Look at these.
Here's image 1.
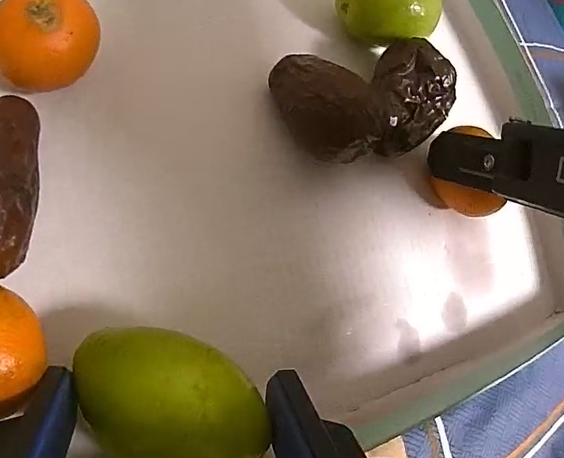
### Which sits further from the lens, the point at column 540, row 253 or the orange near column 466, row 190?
The point at column 540, row 253

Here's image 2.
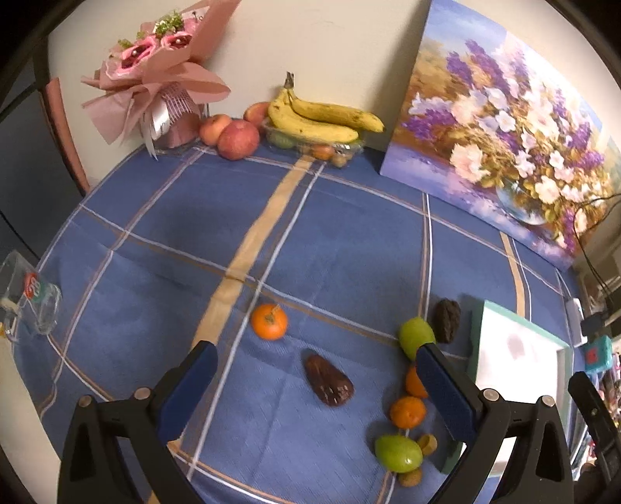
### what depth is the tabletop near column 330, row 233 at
308 millimetres

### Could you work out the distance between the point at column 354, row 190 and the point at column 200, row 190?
244 millimetres

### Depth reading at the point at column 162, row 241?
270 millimetres

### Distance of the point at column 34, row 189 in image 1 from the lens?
107 millimetres

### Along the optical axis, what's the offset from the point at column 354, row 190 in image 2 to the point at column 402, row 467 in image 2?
-207 millimetres

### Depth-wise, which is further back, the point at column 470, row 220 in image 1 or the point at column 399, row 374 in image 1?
The point at column 470, row 220 in image 1

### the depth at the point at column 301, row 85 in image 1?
153 millimetres

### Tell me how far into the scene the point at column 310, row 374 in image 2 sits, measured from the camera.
210 millimetres

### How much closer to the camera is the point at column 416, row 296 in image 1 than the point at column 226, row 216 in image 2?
123 millimetres

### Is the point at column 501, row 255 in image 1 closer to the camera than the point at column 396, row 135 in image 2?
Yes

